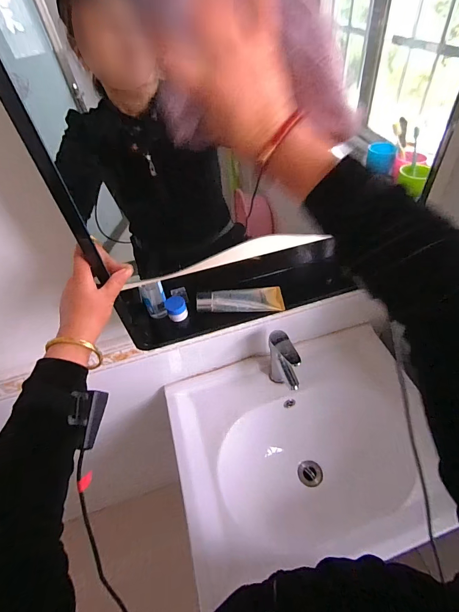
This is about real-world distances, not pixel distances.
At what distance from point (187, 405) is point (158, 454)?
0.167 meters

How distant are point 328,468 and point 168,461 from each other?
0.424m

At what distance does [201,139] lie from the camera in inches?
12.40

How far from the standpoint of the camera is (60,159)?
748 millimetres

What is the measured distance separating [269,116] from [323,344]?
69.3 centimetres

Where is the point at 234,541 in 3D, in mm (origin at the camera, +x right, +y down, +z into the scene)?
(11, 478, 662)

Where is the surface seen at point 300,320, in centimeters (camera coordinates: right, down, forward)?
(19.7, 4.0, 87.9)

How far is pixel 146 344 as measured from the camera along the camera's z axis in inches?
22.67

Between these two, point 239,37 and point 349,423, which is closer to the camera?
point 239,37

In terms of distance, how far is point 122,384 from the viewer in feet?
2.761

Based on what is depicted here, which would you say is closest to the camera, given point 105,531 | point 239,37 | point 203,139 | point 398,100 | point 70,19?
point 239,37

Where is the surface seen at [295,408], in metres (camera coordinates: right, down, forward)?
(0.179, 0.276, 0.869)

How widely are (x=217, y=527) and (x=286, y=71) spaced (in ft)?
2.494

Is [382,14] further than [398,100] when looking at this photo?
No

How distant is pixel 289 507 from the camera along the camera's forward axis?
82.2 centimetres

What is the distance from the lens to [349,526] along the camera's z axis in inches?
31.07

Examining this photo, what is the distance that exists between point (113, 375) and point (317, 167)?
72.2 centimetres

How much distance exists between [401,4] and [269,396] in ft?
3.919

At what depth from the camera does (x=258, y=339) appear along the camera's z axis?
852 millimetres

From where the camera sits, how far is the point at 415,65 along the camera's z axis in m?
0.933

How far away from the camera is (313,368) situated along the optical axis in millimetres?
877

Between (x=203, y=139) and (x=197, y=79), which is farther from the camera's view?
(x=203, y=139)

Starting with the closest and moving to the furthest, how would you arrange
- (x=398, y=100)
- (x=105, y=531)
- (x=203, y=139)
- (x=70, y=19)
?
(x=203, y=139) < (x=70, y=19) < (x=105, y=531) < (x=398, y=100)
